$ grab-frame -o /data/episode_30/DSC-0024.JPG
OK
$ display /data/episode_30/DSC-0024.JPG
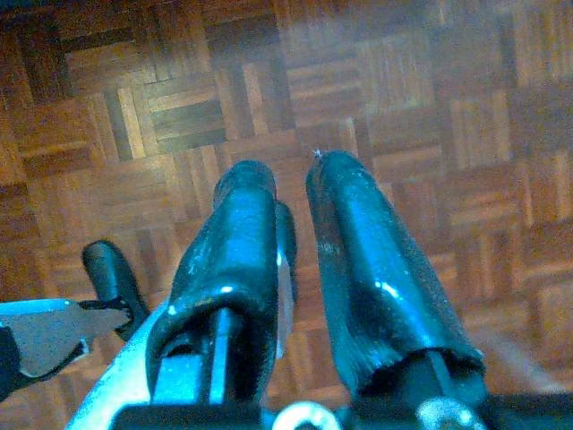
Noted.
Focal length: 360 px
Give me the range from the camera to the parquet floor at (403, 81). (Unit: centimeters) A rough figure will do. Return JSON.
{"estimate_cm": 65}
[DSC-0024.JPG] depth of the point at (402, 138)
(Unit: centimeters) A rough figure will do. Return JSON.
{"estimate_cm": 67}
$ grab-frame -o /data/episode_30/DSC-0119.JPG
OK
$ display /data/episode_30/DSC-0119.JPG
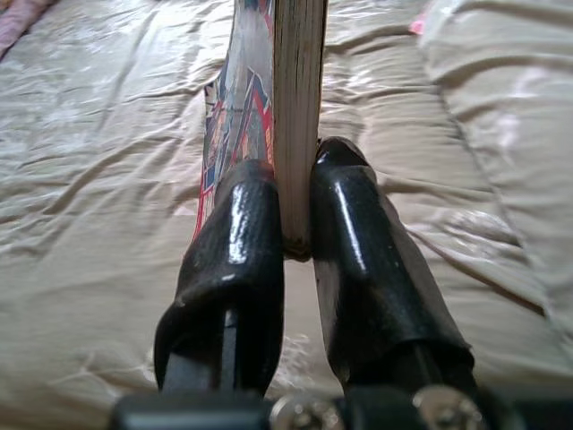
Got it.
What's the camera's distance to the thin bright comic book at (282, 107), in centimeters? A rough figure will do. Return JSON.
{"estimate_cm": 8}
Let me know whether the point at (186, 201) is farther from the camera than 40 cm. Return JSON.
{"estimate": true}
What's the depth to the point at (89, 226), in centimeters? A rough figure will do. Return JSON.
{"estimate_cm": 48}
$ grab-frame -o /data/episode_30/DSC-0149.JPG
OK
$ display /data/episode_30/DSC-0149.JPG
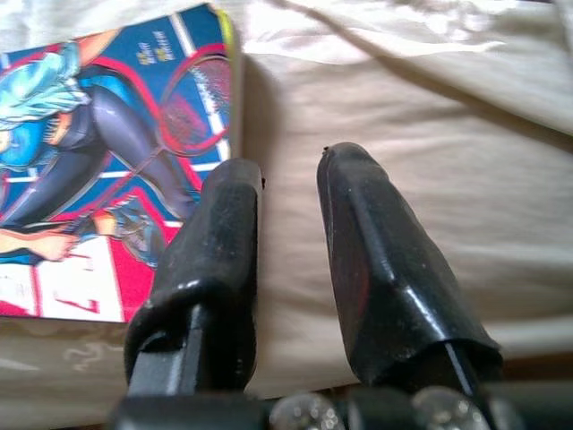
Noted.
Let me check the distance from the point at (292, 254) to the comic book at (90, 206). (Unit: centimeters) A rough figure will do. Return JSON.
{"estimate_cm": 11}
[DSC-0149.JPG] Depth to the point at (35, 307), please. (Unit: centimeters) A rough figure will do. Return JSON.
{"estimate_cm": 18}
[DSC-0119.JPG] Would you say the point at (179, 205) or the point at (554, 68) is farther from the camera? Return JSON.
{"estimate": "point at (179, 205)"}
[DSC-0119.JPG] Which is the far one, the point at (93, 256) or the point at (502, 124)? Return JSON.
{"estimate": "point at (93, 256)"}
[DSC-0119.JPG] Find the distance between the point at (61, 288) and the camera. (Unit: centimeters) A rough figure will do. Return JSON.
{"estimate_cm": 43}
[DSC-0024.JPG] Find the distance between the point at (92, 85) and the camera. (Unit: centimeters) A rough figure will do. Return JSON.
{"estimate_cm": 65}
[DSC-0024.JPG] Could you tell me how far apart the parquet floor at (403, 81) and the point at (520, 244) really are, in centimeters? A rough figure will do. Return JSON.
{"estimate_cm": 40}
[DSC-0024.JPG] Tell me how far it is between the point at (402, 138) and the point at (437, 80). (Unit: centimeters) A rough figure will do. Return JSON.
{"estimate_cm": 12}
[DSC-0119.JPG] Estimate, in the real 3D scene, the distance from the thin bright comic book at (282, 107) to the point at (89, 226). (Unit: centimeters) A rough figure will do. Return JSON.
{"estimate_cm": 48}
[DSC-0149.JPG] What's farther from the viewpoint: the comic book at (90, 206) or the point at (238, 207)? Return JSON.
{"estimate": "comic book at (90, 206)"}
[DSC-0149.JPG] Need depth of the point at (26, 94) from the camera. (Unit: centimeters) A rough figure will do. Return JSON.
{"estimate_cm": 20}
